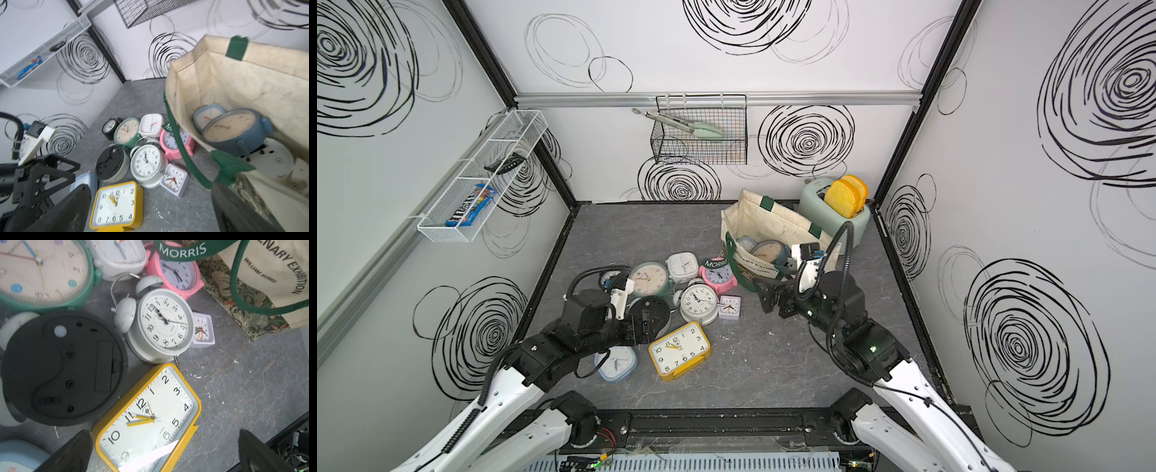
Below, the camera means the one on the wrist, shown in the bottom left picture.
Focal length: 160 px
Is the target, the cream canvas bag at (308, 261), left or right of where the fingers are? right
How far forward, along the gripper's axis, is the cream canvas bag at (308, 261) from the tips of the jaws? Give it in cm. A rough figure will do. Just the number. 20
